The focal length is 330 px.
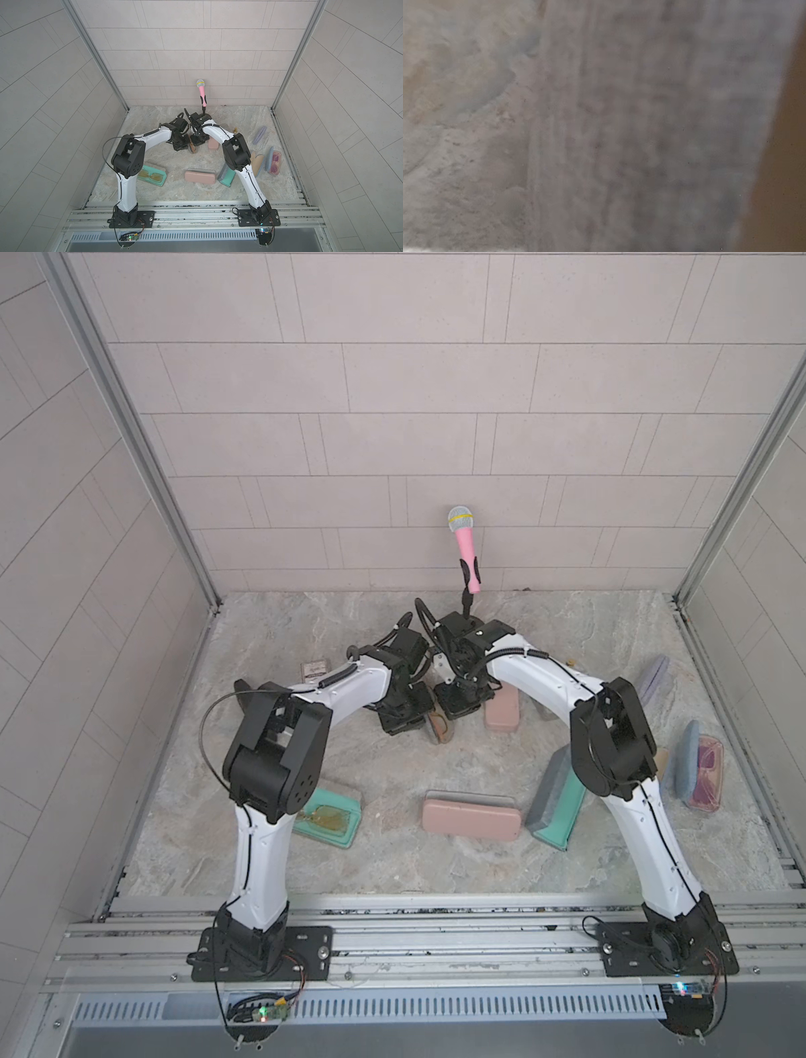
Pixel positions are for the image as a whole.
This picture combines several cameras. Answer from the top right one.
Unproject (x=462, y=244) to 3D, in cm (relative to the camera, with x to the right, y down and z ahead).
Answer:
(-4.2, 3.4, 9.3)

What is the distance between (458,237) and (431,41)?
5.4 cm

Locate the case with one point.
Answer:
[636,123]

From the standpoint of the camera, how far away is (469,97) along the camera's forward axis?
79 millimetres

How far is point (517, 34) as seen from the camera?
80mm

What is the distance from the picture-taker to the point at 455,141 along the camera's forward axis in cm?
8.0

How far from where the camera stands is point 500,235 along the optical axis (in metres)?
0.10

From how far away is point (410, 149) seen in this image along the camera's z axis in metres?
0.07

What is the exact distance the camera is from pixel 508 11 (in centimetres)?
7.7

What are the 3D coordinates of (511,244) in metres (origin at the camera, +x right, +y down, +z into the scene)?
(-0.030, 0.035, 0.102)

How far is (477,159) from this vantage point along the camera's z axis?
86mm

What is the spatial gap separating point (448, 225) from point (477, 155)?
2.2 centimetres

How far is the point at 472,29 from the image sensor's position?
7.3cm
